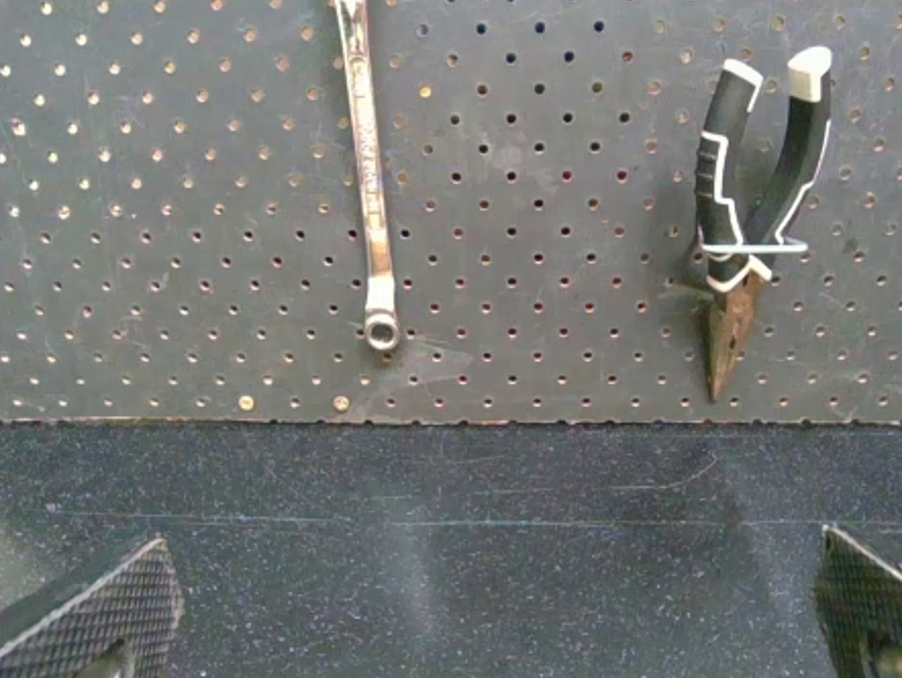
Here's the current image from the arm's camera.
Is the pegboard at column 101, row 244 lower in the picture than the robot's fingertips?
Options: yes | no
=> no
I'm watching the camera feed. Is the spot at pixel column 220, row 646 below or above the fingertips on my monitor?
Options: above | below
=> below
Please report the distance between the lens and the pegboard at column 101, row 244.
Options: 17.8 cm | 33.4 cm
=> 33.4 cm
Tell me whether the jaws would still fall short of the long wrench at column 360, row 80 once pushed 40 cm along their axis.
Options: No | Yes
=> No
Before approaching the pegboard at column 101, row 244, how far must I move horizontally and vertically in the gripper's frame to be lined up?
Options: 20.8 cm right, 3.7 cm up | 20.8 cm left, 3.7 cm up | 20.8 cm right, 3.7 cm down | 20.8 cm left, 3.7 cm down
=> 20.8 cm left, 3.7 cm down
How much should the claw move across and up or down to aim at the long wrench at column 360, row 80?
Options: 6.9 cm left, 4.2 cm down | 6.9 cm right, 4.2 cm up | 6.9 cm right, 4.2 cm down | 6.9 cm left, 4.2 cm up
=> 6.9 cm left, 4.2 cm up
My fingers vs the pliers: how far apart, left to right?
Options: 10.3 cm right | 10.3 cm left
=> 10.3 cm right
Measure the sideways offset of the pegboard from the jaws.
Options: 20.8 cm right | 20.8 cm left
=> 20.8 cm left
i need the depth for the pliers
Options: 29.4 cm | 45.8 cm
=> 29.4 cm
